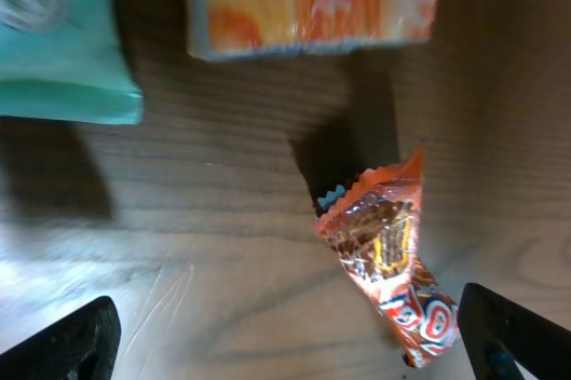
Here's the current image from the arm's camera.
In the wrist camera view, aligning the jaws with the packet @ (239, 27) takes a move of 0 in left and 3 in up.
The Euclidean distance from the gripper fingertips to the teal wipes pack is 4 in.
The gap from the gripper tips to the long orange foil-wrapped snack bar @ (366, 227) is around 2 in.
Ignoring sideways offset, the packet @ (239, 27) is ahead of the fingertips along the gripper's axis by 1 in.
